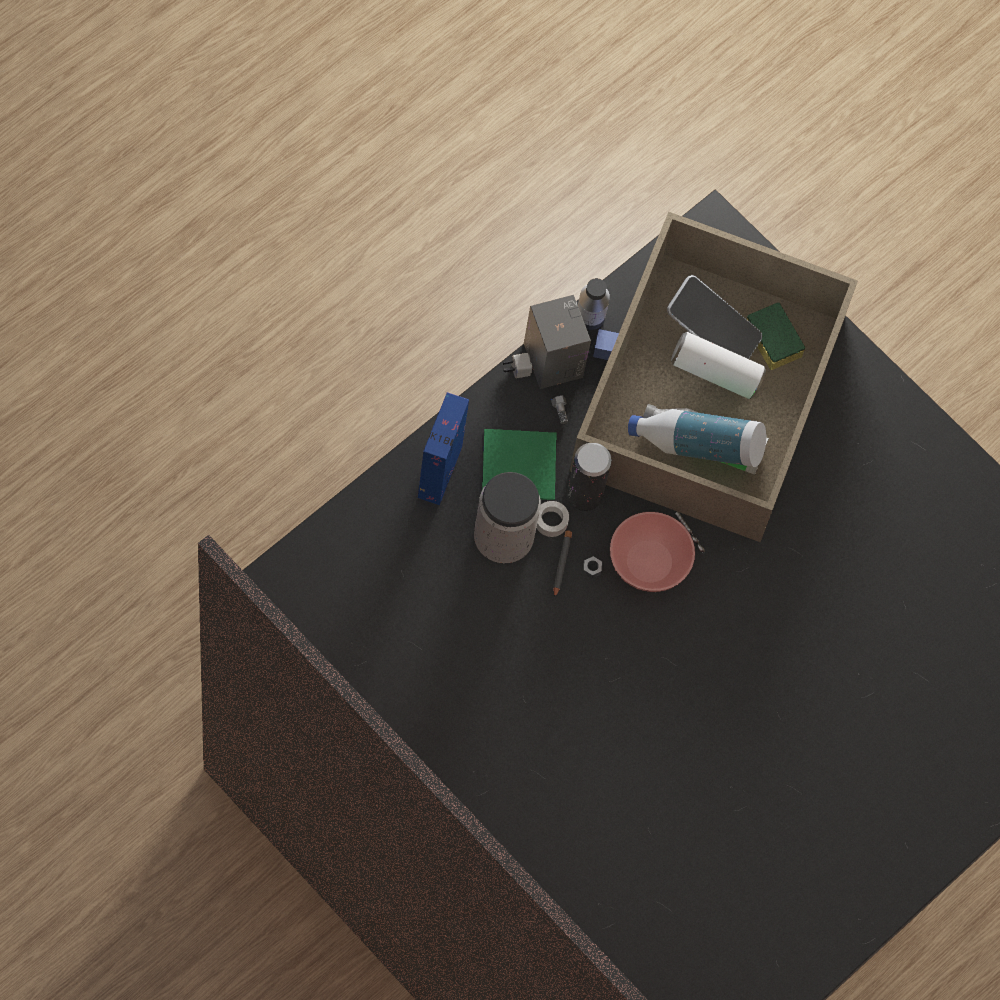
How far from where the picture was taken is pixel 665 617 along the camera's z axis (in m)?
4.983

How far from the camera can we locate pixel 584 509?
5.032 m

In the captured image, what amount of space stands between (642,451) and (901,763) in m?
0.601

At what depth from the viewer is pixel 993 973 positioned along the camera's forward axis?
5.613 m

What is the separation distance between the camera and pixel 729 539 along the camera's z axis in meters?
5.039

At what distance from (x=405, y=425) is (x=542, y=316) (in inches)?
37.19

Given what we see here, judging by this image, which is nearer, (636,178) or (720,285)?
(720,285)

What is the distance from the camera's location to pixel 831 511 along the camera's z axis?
5069mm

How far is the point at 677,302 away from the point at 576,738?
2.209 ft

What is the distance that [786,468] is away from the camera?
16.269 feet

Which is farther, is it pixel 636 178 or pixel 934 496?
pixel 636 178

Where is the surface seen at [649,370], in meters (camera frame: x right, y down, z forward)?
(0.224, -0.194, 5.136)

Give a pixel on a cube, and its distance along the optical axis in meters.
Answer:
(605,344), 5.116 meters

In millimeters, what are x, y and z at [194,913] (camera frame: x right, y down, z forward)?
(-495, 669, 5557)

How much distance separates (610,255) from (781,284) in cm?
95.8

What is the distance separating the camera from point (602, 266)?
607.6cm

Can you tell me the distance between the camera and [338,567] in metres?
4.978

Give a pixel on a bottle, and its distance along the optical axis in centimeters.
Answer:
[703,436], 495.7 centimeters
